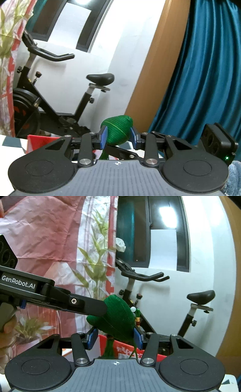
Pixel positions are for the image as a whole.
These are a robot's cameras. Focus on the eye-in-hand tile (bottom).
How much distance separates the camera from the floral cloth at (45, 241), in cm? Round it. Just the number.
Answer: 40
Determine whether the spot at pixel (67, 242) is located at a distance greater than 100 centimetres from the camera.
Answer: Nope.
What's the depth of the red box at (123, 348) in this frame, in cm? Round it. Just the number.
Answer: 41
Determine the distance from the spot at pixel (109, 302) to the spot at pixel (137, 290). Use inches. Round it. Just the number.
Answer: 46
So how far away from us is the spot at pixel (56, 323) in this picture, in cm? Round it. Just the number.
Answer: 55
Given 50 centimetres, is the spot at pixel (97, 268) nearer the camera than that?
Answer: Nope.
